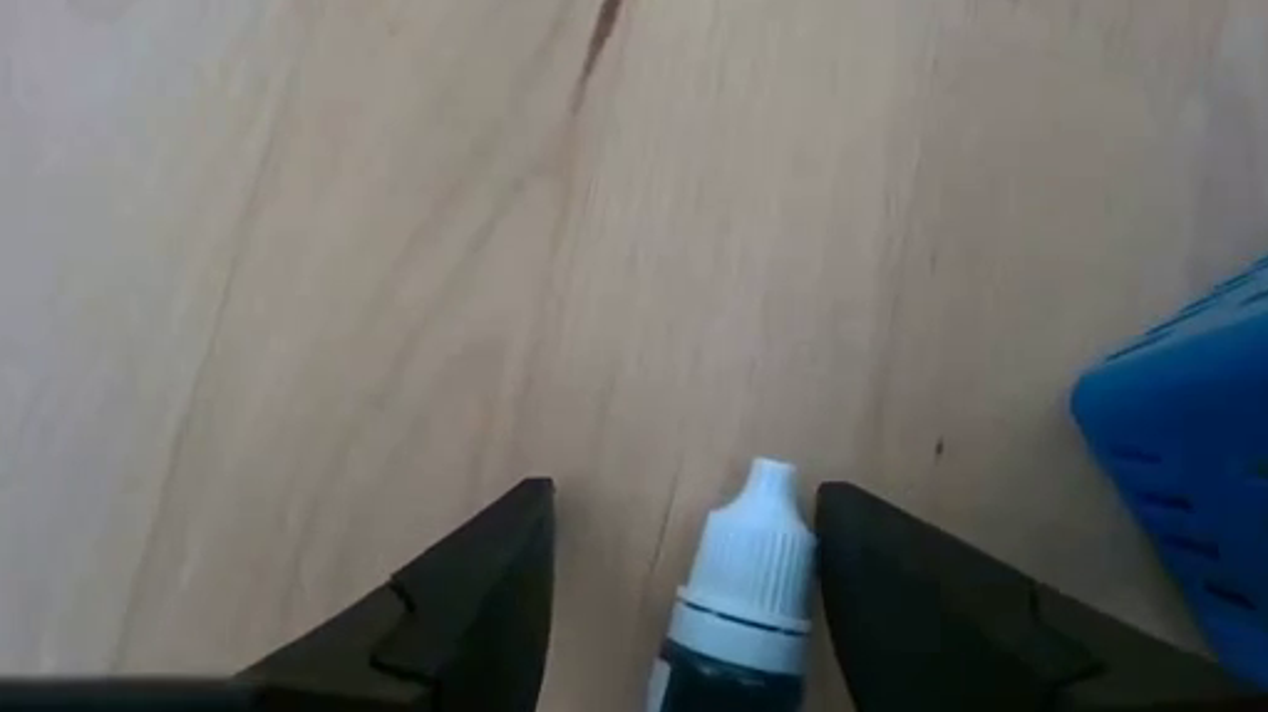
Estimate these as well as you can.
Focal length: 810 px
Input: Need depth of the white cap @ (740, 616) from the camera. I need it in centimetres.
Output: 9.9 cm
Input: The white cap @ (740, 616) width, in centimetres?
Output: 1.5 cm
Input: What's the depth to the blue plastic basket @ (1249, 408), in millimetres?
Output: 74 mm
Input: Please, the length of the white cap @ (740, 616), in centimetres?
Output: 2.7 cm
